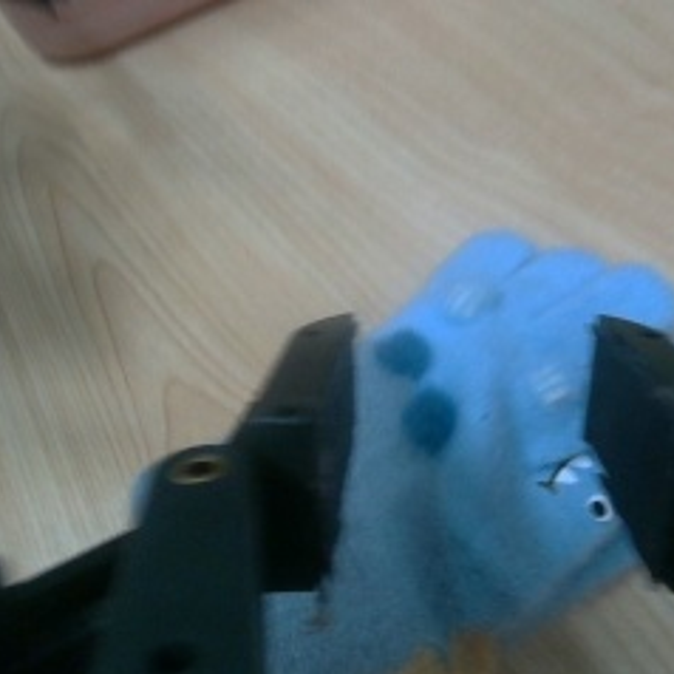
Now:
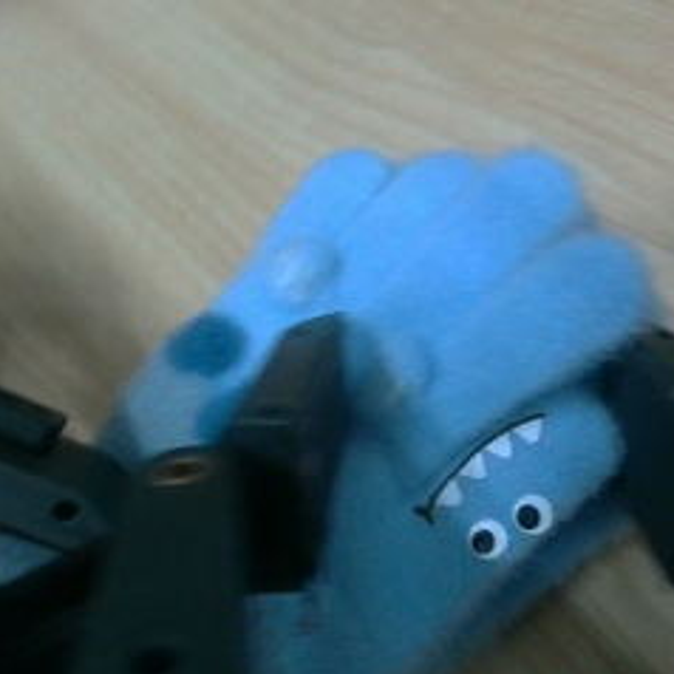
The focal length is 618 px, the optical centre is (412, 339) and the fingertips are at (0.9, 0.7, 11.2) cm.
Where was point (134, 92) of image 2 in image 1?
[290, 155]
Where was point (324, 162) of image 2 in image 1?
[478, 235]
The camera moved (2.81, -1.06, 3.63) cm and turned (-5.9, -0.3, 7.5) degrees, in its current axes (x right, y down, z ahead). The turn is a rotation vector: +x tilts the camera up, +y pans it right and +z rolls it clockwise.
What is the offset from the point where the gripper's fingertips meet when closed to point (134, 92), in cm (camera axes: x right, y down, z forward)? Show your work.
Same point in image 1: (290, 155)
Lens distortion: small
Corrected for the turn = (290, 155) rotated by (5.9, 0.3, -7.5) degrees = (261, 102)
Shift in x = 261 - 134 = 127 px
Pixels from centre = 261 - 412 = -151 px
Depth = (focal length * move right - pixels from centre * move ahead) / shift = (618 * 2.81 - (-151) * 3.63) / 127 = (1736.58 - (-548.13)) / 127 = 2284.71 / 127 = 18.0 cm
Right of the camera = (x - centre x) * depth / focal length = (134 - 412) * 18.0 / 618 = -8.1 cm
Down from the camera = (y - centre y) * depth / focal length = (92 - 339) * 18.0 / 618 = -7.2 cm
Offset = (right, down, depth) - fingertips = (-8.1, -7.2, 18.0) - (0.9, 0.7, 11.2) = (-9.0, -7.9, 6.8) cm
Would closing now pinch that exact spot? no
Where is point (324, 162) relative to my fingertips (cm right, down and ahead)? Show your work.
Same point in image 1: (478, 235)
Lens distortion: small
Corrected for the turn = (478, 235) rotated by (5.9, 0.3, -7.5) degrees = (464, 160)
Shift in x = 464 - 324 = 140 px
Pixels from centre = 464 - 412 = 52 px
Depth = (focal length * move right - pixels from centre * move ahead) / shift = (618 * 2.81 - 52 * 3.63) / 140 = (1736.58 - 188.76) / 140 = 1547.82 / 140 = 11.1 cm
Right of the camera = (x - centre x) * depth / focal length = (324 - 412) * 11.1 / 618 = -1.6 cm
Down from the camera = (y - centre y) * depth / focal length = (162 - 339) * 11.1 / 618 = -3.2 cm
Offset = (right, down, depth) - fingertips = (-1.6, -3.2, 11.1) - (0.9, 0.7, 11.2) = (-2.5, -3.9, -0.1) cm
Would closing now pinch that exact spot? no
